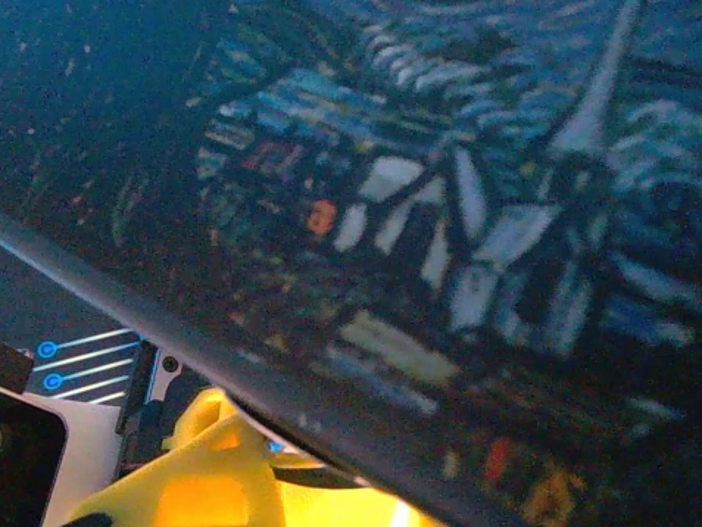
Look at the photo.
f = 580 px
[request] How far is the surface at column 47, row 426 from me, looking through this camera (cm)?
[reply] 15.3 cm
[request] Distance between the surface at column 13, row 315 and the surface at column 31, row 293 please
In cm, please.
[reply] 2.7 cm
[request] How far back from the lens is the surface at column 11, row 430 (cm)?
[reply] 14.5 cm
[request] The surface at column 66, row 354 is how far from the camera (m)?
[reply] 0.621 m
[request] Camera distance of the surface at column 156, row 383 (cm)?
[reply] 19.1 cm
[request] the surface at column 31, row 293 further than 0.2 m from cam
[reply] yes
